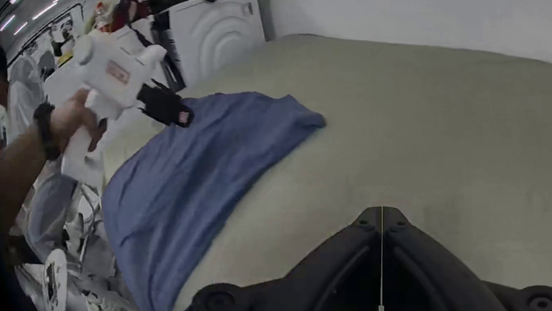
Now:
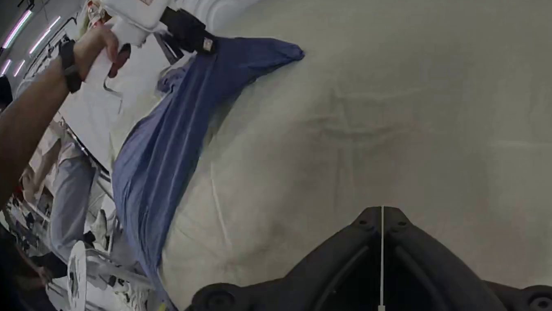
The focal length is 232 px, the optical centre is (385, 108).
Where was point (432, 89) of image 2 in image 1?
[441, 190]
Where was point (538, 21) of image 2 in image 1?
[538, 112]
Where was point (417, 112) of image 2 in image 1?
[428, 214]
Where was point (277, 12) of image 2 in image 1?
[286, 64]
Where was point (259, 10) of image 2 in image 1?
[267, 56]
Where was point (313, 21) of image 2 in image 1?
[324, 87]
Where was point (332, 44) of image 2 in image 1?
[345, 123]
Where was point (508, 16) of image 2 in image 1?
[510, 106]
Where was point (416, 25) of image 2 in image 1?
[425, 111]
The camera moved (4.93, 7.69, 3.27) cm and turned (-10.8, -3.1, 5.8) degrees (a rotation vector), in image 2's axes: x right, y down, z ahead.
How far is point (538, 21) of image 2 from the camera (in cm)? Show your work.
Match in image 1: (538, 112)
Lens distortion: too large to triangulate
Estimated depth ≈ 43.2 cm
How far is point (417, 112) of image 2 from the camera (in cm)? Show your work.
Match in image 1: (428, 214)
Lens distortion: too large to triangulate
Estimated depth ≈ 28.3 cm
